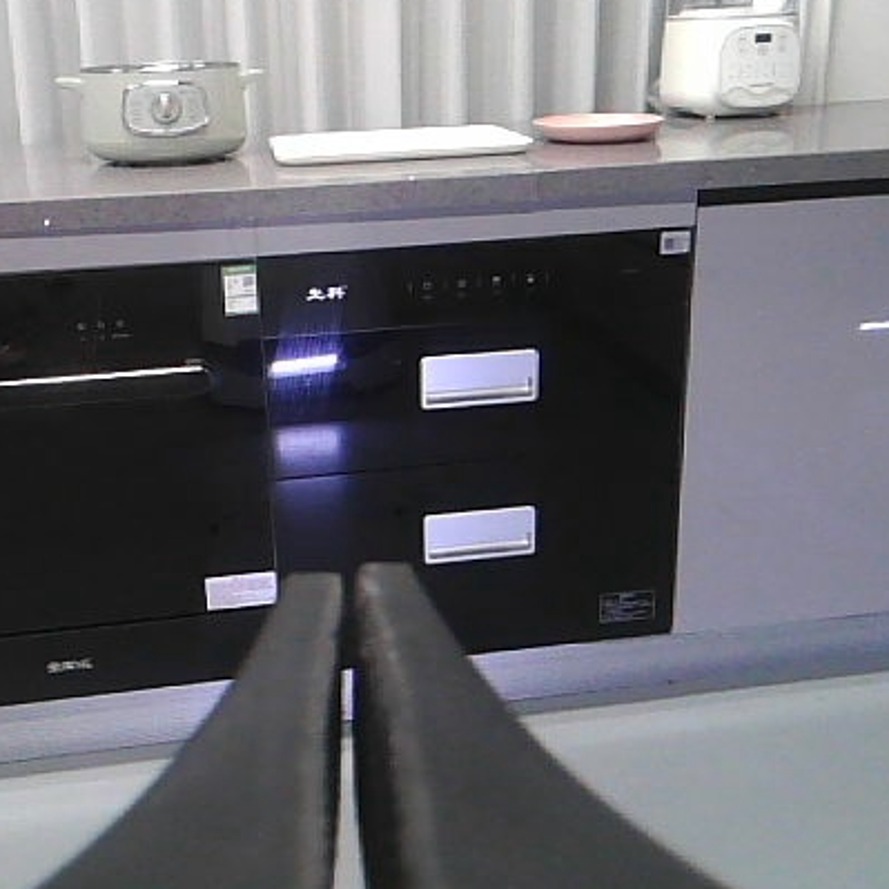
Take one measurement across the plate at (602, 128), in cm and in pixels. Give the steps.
Actual size ≈ 17.4 cm
Endpoints: (535, 128), (656, 128)
Apparent size = 656 − 535 = 121 px
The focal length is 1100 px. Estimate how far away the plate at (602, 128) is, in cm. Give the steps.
Depth = focal length × actual size ÷ apparent size = 1100 × 17.4 ÷ 121 = 158.2 cm
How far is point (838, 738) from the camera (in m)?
1.57
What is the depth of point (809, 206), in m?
1.46
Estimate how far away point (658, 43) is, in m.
2.02
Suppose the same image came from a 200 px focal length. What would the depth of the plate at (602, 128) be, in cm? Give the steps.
Depth = focal length × actual size ÷ apparent size = 200 × 17.4 ÷ 121 = 28.8 cm
